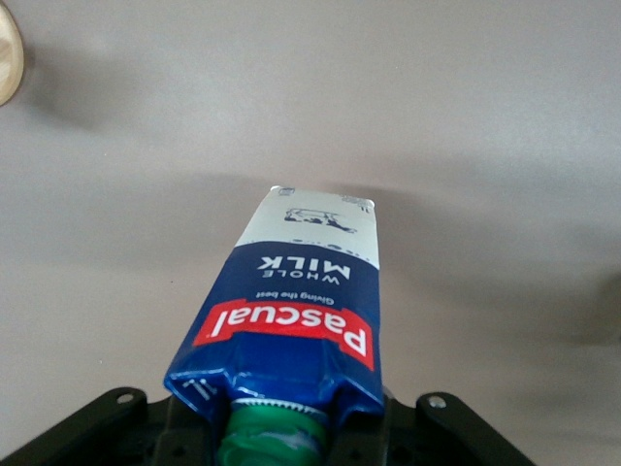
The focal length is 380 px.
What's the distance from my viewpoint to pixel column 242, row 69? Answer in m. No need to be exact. 0.39 meters
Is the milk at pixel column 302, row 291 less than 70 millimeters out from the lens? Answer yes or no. no
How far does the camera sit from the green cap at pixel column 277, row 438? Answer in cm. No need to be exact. 9 centimeters
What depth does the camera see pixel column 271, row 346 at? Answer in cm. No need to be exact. 10 centimeters
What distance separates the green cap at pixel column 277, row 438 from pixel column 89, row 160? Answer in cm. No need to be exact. 43 centimeters
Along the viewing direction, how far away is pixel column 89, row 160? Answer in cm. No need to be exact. 42 centimeters
